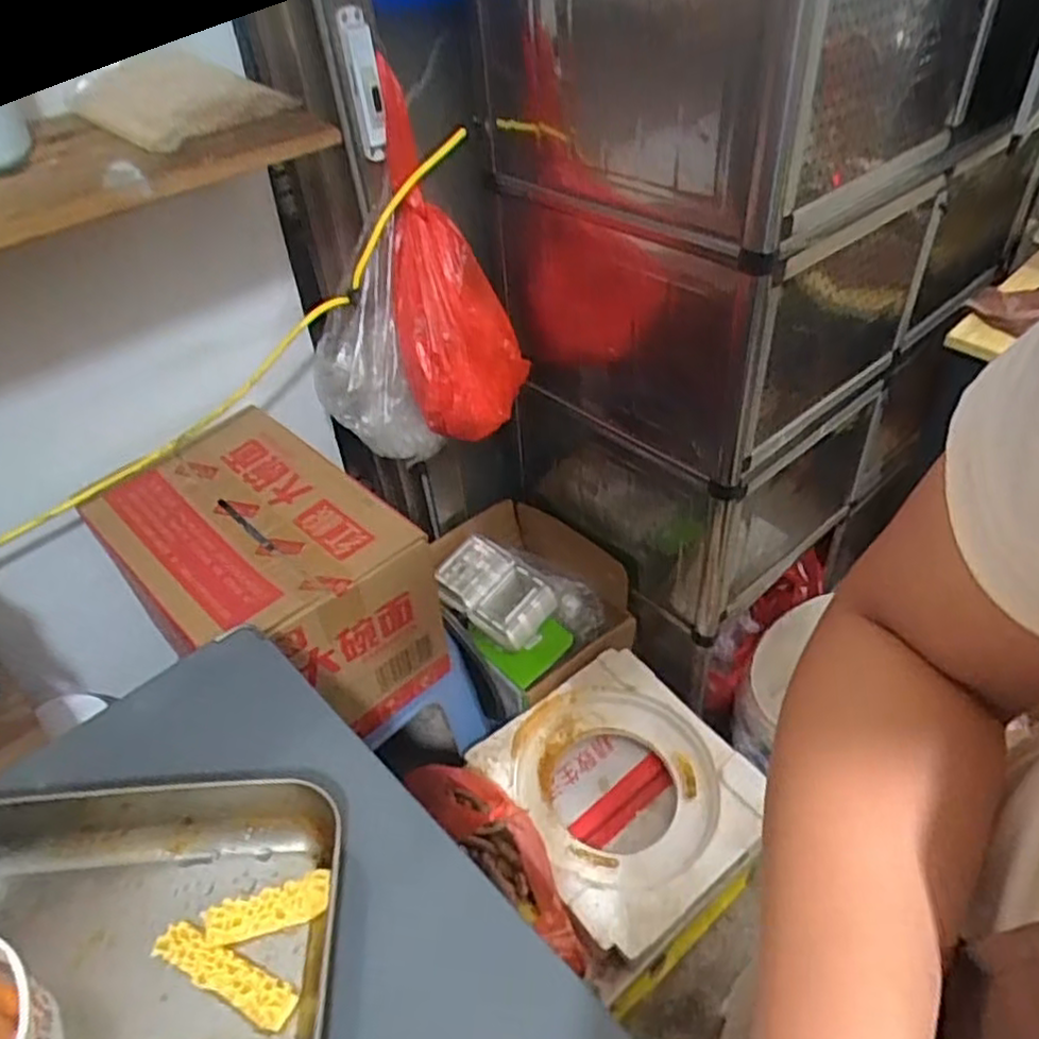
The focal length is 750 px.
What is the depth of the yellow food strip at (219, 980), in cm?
39.5
